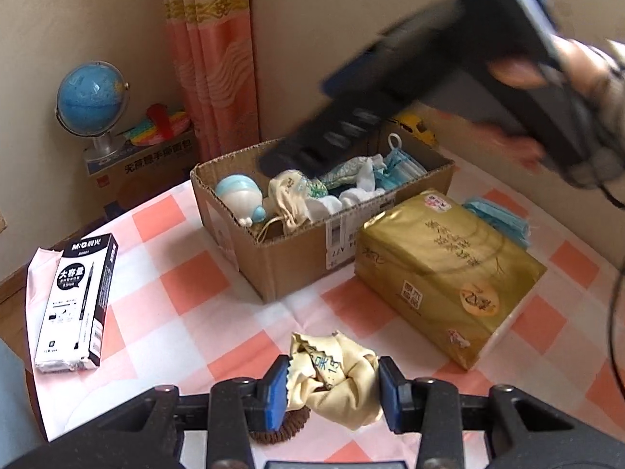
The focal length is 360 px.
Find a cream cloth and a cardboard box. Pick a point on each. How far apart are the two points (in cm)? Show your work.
Cream cloth: pixel (332, 373), depth: about 14.2 cm
Cardboard box: pixel (281, 265), depth: about 26.9 cm
Gap across the image: about 6.2 cm
Depth gap = 26.9 - 14.2 = 12.7 cm
Total distance = sqrt(gap across the image^2 + depth gap^2) = sqrt(6.2^2 + 12.7^2) = 14.1 cm
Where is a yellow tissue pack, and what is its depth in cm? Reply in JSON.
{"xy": [444, 269], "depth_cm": 24.8}
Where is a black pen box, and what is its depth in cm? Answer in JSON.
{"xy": [73, 319], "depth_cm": 25.9}
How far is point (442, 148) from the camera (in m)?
0.485
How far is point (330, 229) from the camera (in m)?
0.277
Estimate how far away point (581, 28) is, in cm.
23.9
